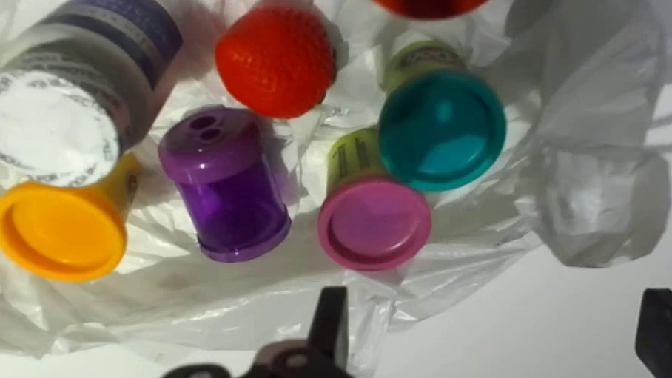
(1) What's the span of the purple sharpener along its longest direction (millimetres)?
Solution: About 71 millimeters
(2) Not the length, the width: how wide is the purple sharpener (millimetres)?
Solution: About 40 millimeters
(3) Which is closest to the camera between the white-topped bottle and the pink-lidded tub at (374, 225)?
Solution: The white-topped bottle
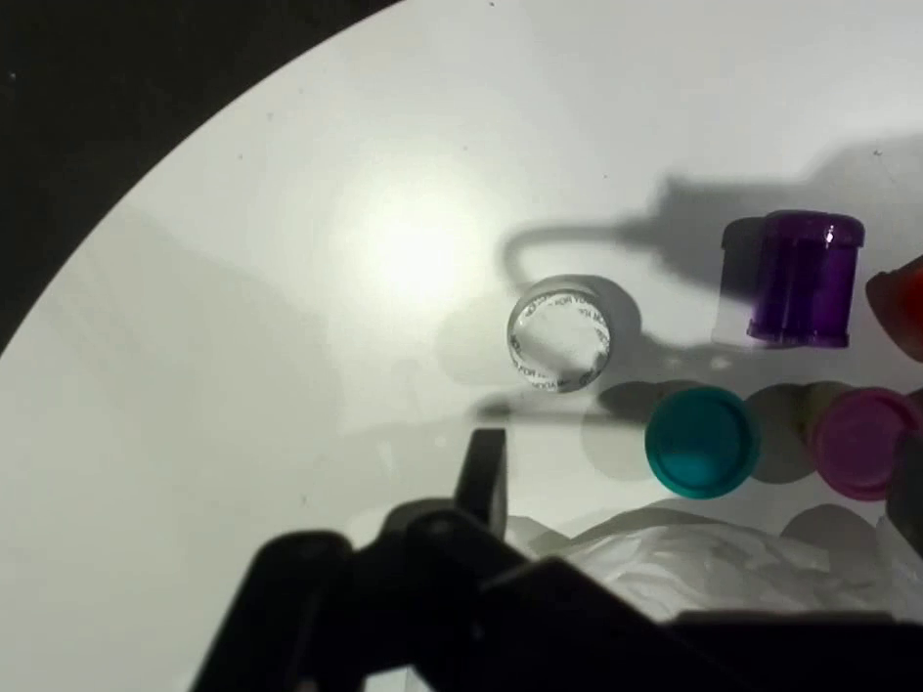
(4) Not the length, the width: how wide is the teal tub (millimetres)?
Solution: About 49 millimeters
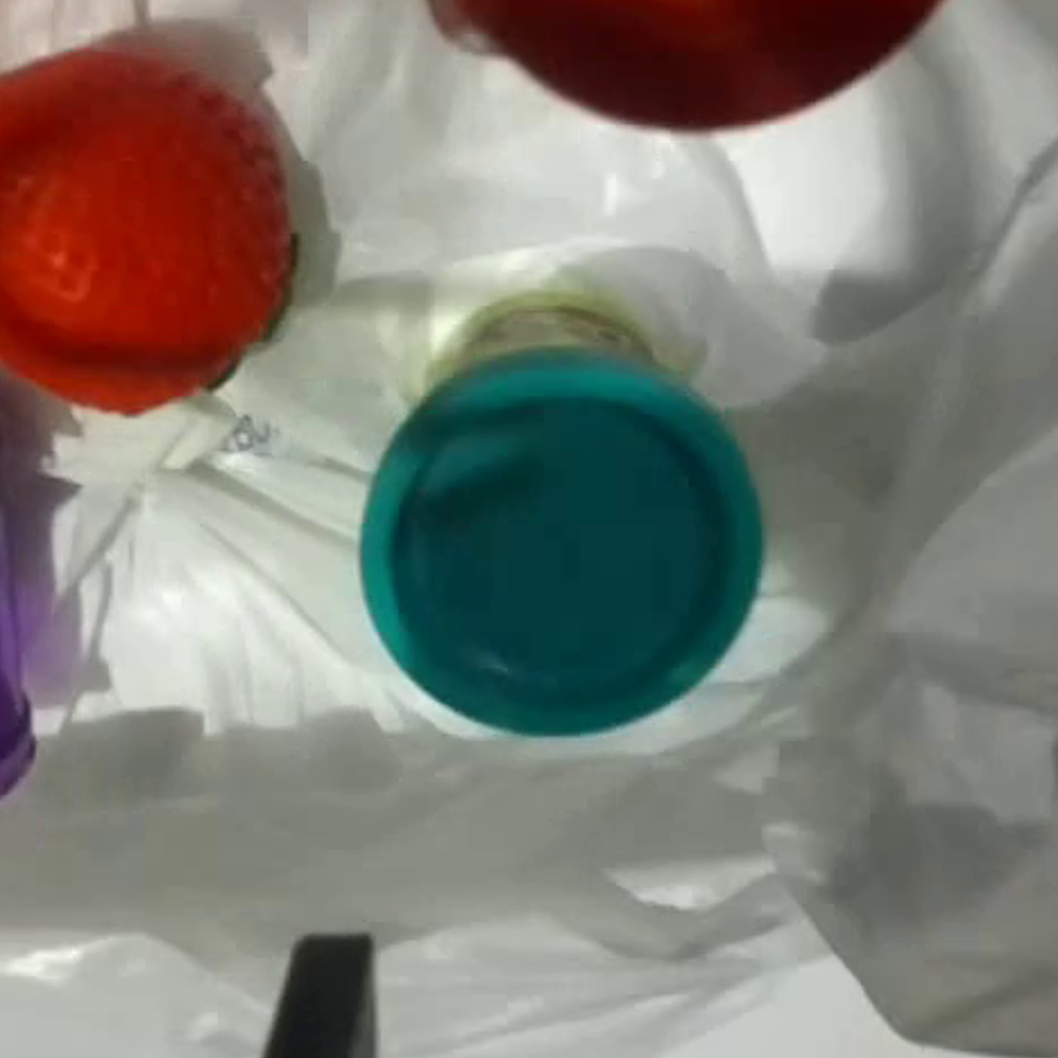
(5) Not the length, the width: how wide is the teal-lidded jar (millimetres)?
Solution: About 50 millimeters
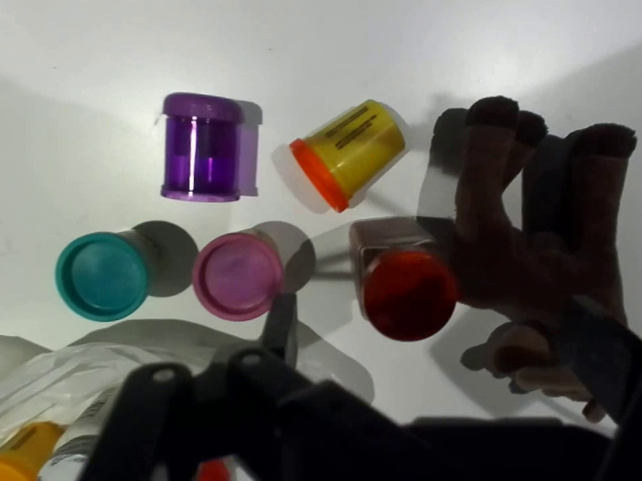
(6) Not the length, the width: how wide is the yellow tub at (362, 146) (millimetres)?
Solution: About 39 millimeters
